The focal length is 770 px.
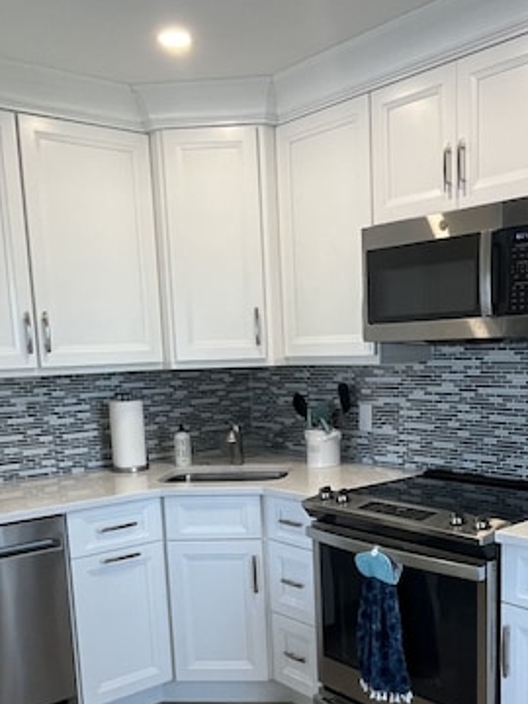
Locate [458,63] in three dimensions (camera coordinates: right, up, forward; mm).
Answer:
(615, 877, 2522)

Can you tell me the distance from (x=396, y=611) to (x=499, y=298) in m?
0.99

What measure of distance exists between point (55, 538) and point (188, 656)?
74cm

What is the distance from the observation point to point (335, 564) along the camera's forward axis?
99.8 inches

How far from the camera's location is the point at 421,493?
257cm

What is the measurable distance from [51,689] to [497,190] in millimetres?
2273

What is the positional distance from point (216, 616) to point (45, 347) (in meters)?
1.23

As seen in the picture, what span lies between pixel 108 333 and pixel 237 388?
0.88 m

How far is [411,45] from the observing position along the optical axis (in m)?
2.65

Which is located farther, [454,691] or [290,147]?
[290,147]

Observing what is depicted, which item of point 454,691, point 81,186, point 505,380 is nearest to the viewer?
point 454,691

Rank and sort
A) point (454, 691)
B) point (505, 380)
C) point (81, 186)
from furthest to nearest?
point (81, 186), point (505, 380), point (454, 691)

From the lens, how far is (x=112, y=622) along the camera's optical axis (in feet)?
9.25

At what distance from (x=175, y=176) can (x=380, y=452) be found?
55.3 inches

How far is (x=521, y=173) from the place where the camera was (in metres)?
2.32

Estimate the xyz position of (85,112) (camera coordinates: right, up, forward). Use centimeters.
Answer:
(-67, 88, 318)

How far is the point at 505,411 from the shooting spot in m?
2.70

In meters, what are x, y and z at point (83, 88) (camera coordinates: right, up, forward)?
(-0.66, 0.96, 3.15)

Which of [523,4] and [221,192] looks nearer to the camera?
[523,4]

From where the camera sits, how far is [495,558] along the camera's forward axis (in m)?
2.02

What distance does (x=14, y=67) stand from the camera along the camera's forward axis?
298cm

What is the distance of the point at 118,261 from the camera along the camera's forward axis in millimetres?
3250
